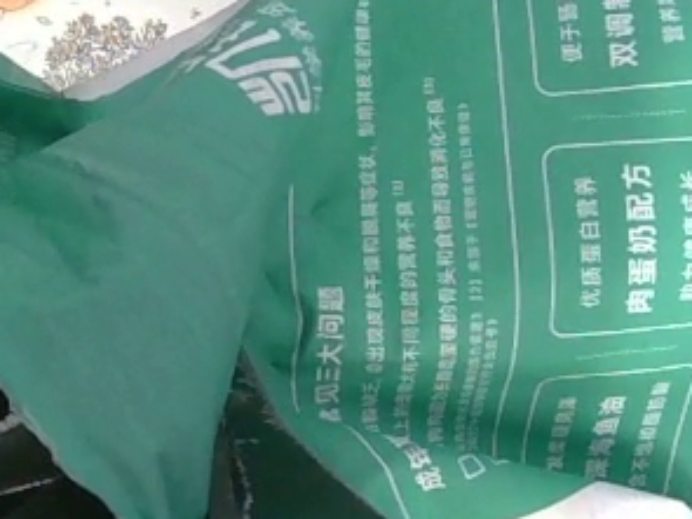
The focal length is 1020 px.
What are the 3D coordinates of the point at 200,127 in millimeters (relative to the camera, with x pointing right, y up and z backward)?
(-18, 16, -121)

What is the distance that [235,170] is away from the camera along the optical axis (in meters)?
0.119

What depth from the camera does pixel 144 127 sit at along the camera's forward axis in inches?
4.68

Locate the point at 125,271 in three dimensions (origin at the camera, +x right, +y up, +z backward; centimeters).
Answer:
(-2.3, -0.1, -10.3)

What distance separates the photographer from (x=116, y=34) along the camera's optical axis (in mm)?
373

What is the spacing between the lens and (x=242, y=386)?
0.405ft

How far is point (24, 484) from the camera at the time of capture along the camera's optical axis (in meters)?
0.145

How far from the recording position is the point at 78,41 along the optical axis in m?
0.374

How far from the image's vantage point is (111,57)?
37.5 centimetres

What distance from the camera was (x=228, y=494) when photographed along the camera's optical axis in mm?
91

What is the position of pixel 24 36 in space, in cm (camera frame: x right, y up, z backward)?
(-12.4, 8.6, -37.6)

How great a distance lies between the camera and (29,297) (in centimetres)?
9.7
